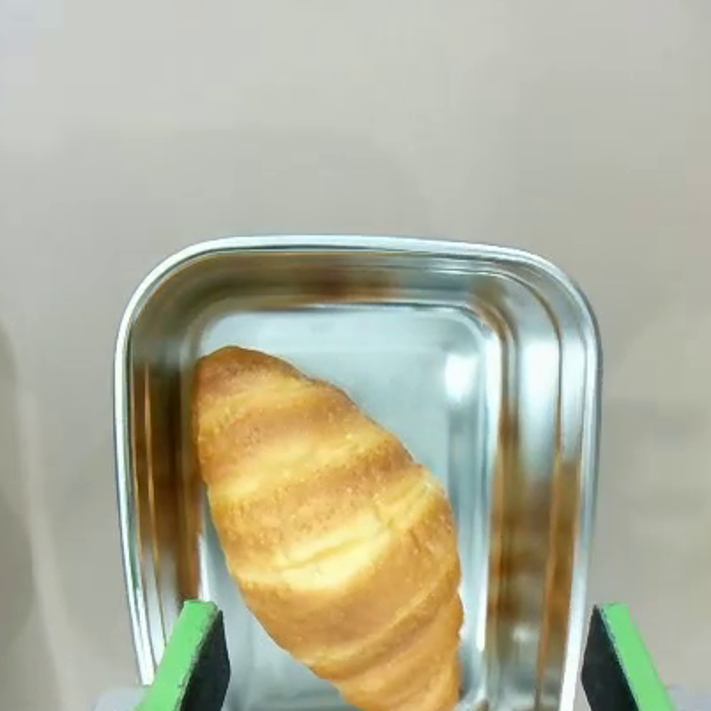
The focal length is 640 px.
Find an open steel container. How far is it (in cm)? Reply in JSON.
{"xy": [565, 354], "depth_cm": 17.8}
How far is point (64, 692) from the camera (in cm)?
20.8
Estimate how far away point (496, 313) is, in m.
0.202
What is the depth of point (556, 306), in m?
0.173
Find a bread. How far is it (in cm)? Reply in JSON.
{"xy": [331, 542], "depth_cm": 16.9}
